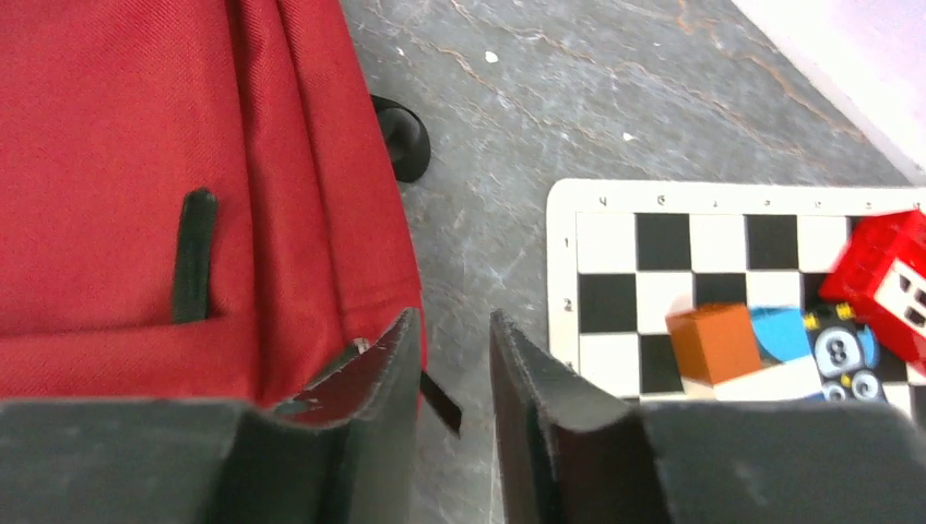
**Project the fingertip-to-bag at <188, 114> vector onto the approach axis: how long is it?
Options: 6.4 centimetres | 3.8 centimetres**
6.4 centimetres

**How far in front of the end effector tip, along its axis, is the black-and-white chequered board at <664, 246>?
Options: 11.0 centimetres | 20.1 centimetres**
11.0 centimetres

**Relative to the gripper, how far over to the left or right is the black strap at <403, 128>?
Options: 2.9 centimetres to the right | 2.9 centimetres to the left**
2.9 centimetres to the left

**how much further does the gripper need to advance to be level with the black strap at <403, 128>
Options: 13.2 centimetres | 18.7 centimetres**
13.2 centimetres

**For alignment with the black-and-white chequered board at <664, 246>, would you move the gripper left or right?
Options: right | left**
right

**The bag at <188, 114> right of the gripper?
Options: Yes | No**
No

